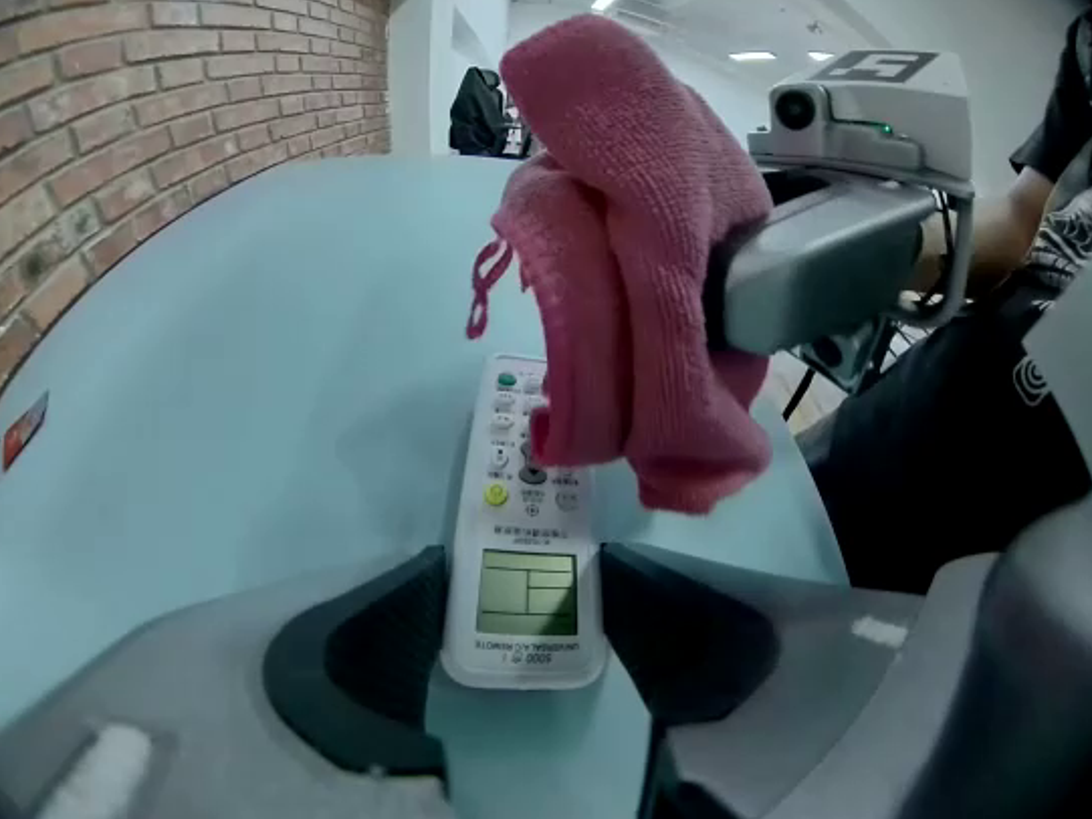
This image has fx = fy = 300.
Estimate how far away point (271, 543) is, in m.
0.09
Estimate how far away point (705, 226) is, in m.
0.06
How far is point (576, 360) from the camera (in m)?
0.08
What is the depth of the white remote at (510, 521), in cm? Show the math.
Real span ≈ 3.6 cm
Opposite edges: (454, 519), (591, 526)
Apparent span = sqrt((591 - 454)^2 + (526 - 519)^2) = 137 px
Depth = focal length * real span / apparent span = 300 * 3.6 / 137 = 7.9 cm
